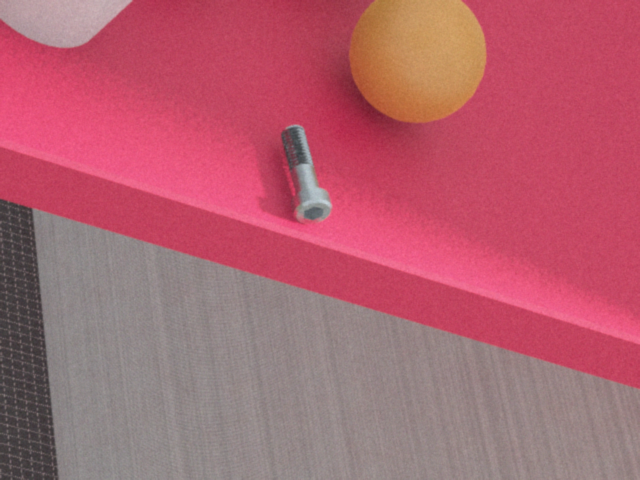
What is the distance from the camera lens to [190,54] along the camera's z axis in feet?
3.51

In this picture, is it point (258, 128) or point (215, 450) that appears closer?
point (258, 128)

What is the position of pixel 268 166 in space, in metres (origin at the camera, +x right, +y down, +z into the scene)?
(-0.020, -0.029, 1.055)

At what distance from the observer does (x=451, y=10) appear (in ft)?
3.58

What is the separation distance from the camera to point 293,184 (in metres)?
1.05

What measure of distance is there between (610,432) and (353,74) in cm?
37.1

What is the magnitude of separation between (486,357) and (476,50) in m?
0.45

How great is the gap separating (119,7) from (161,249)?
34.32 inches

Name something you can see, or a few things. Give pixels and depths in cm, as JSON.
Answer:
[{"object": "bolt", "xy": [304, 178], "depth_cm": 104.5}]

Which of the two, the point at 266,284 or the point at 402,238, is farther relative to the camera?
the point at 266,284

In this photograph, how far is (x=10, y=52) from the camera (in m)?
1.01

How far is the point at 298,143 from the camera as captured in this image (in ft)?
3.46

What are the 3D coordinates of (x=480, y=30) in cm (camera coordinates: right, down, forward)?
(6.6, -8.6, 110.2)

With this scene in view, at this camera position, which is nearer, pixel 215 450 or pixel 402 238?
pixel 402 238

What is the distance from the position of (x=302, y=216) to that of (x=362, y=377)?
1.929 ft

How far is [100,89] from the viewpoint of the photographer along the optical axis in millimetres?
1025

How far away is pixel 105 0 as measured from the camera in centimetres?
100.4

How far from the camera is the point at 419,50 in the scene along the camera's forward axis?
42.59 inches
